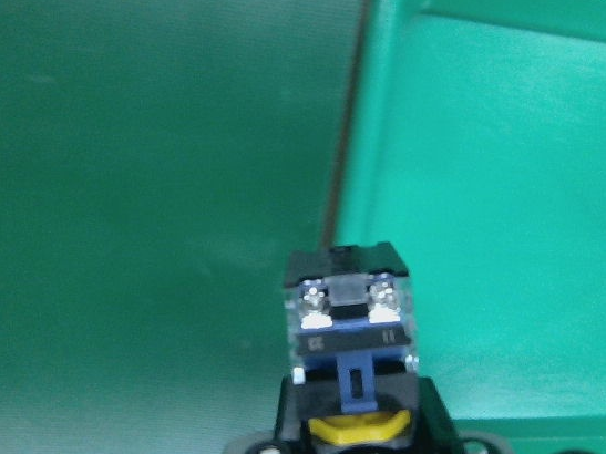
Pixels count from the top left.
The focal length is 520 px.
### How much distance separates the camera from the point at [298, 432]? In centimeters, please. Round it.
about 12 cm

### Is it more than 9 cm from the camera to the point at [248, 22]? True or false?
true

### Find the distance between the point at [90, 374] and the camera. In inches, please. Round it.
about 9 in

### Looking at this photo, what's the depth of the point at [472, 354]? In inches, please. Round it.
about 10 in

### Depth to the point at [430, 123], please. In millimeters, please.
about 230 mm

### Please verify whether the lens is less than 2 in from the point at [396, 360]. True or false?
false

